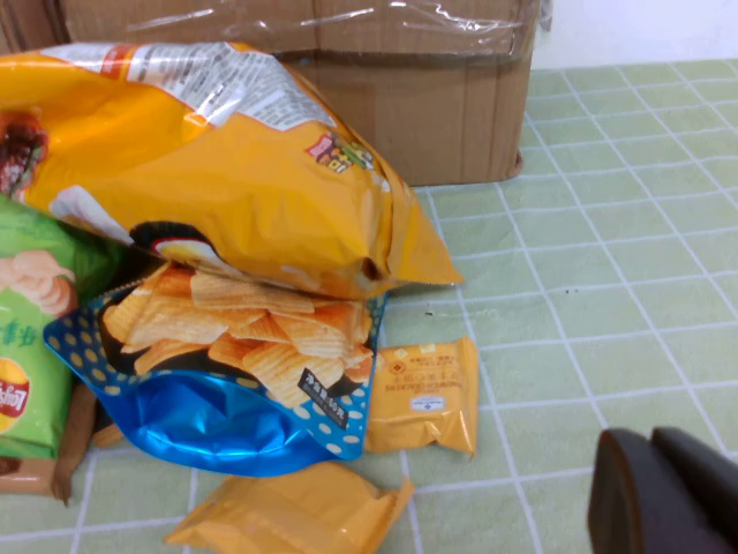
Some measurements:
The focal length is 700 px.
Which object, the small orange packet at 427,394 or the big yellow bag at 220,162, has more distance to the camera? small orange packet
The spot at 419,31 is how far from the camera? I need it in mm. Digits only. 400
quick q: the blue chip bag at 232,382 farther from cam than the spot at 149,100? Nope
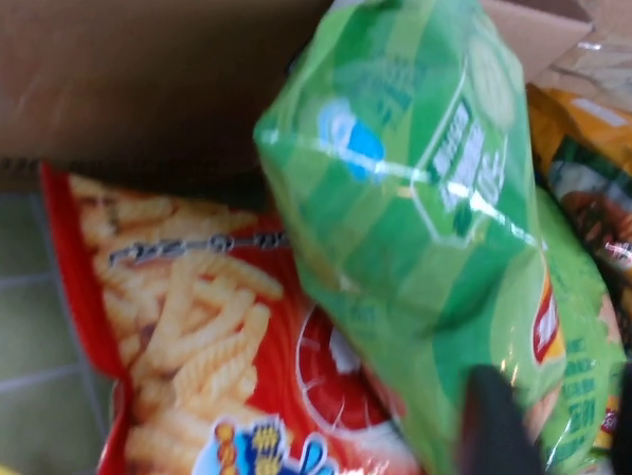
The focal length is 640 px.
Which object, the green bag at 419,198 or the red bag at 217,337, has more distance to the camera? red bag
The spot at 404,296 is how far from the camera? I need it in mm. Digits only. 192
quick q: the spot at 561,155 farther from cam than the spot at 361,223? Yep
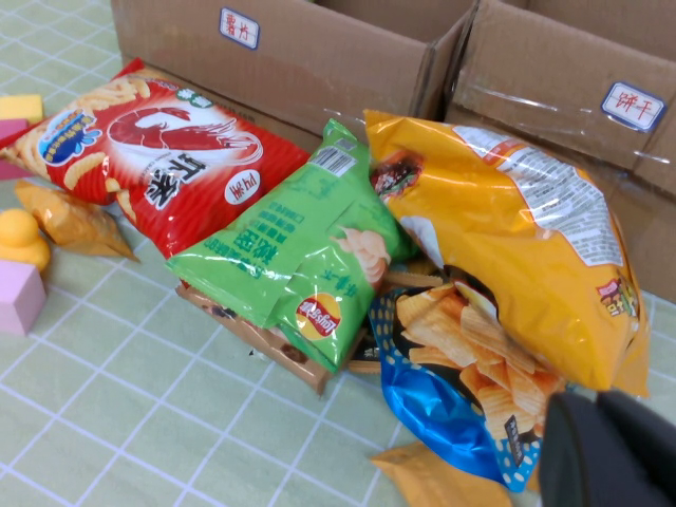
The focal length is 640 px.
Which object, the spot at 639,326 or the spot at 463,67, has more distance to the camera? spot at 463,67
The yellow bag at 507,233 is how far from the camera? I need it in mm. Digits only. 368
